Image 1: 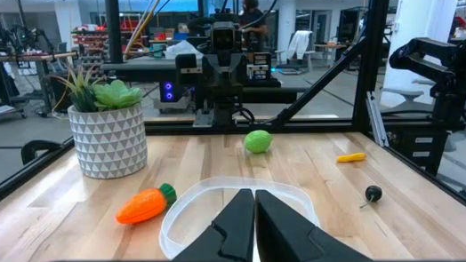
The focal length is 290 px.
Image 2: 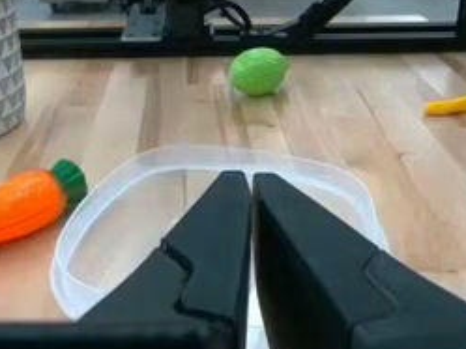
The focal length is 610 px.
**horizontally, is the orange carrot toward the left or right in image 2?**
Left.

